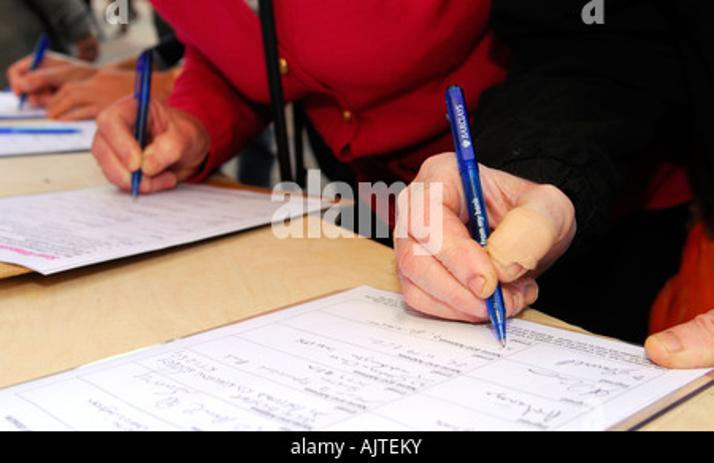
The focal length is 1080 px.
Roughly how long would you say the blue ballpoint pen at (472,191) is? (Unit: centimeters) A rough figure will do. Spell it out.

Thirteen centimetres.

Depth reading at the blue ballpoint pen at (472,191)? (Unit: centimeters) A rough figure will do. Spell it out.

Fifty-five centimetres.

